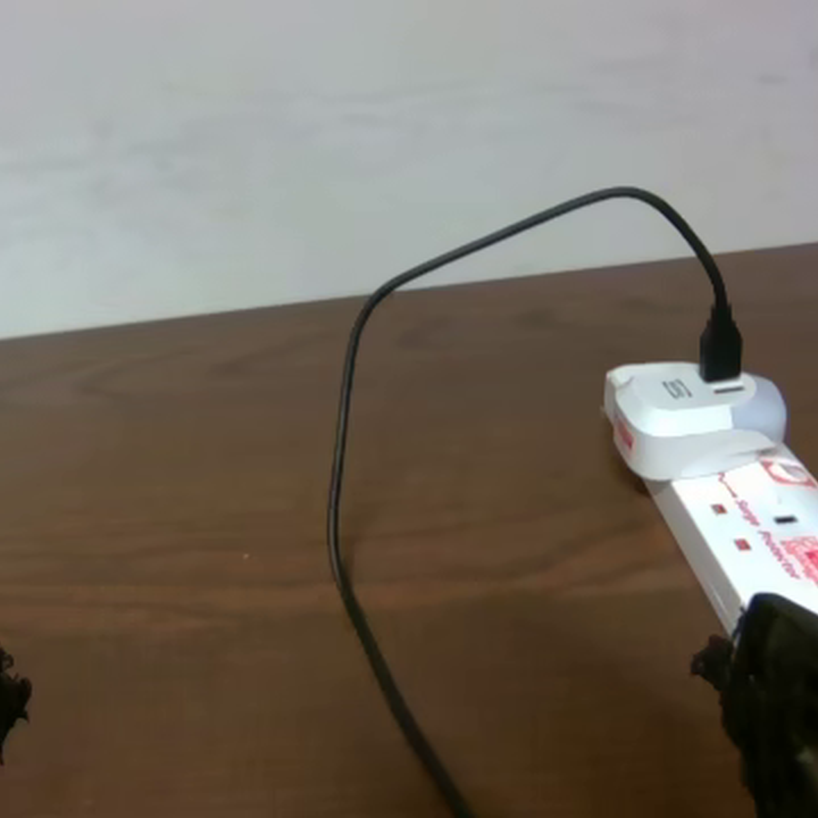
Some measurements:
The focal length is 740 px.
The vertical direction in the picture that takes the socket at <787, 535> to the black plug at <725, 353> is up.
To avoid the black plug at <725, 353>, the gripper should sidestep left.
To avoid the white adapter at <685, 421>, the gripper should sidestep left.
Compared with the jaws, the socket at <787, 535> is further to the right in the image.
